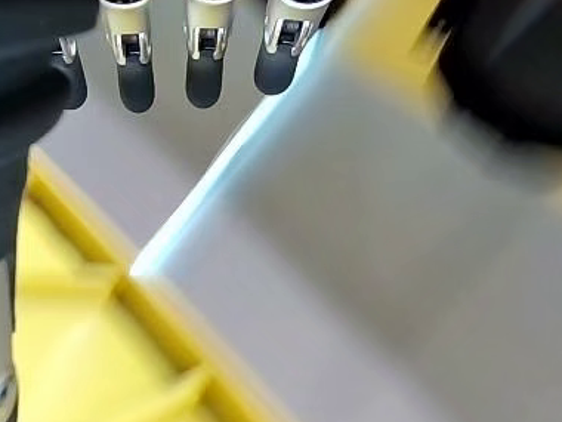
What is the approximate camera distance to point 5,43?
0.052 meters

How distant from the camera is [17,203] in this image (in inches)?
3.03

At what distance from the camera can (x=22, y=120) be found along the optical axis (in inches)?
2.41

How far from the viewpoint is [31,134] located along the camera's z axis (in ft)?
0.210

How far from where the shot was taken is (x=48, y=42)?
0.058 m

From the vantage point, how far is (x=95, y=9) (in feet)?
0.207

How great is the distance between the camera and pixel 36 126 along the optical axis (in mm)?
64

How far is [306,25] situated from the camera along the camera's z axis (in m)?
0.166
